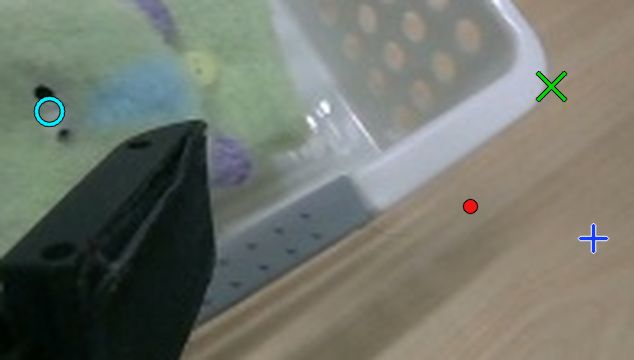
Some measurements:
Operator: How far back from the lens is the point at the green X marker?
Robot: about 27.5cm
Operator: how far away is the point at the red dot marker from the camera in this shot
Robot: about 24.5cm
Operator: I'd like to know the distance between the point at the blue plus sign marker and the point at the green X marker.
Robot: about 6.4cm
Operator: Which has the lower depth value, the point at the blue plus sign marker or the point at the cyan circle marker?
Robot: the point at the cyan circle marker
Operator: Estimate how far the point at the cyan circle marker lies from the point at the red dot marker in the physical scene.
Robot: about 14.0cm
